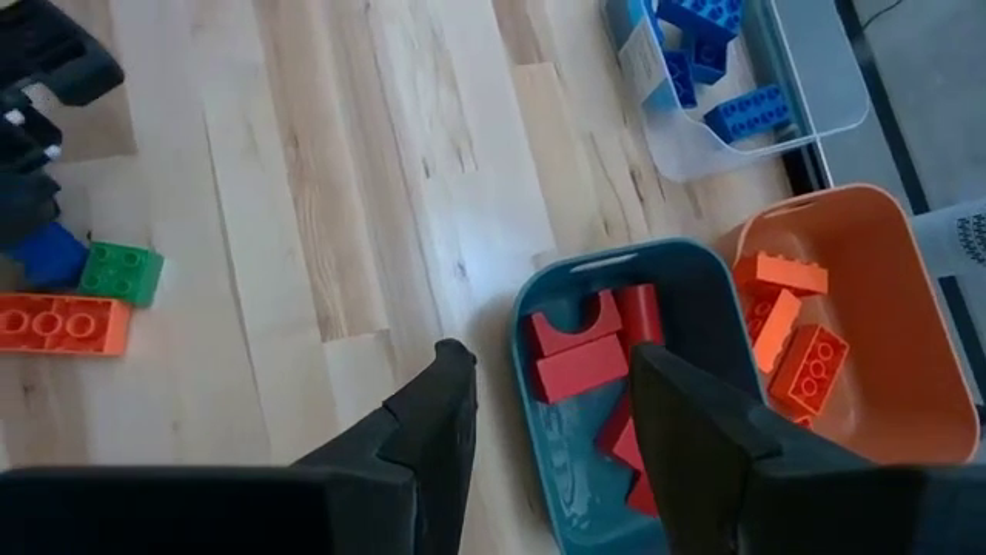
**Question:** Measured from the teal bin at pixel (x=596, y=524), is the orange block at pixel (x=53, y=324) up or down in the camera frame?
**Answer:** up

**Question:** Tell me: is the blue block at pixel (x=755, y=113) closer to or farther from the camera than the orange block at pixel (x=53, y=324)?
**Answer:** farther

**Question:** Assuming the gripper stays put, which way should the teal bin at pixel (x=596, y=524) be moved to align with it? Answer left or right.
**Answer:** left

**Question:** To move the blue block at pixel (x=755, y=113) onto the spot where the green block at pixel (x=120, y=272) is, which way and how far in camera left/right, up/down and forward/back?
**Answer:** left by 43.0 cm, down by 13.2 cm, back by 11.7 cm

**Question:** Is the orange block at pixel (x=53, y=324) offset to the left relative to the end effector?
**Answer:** yes

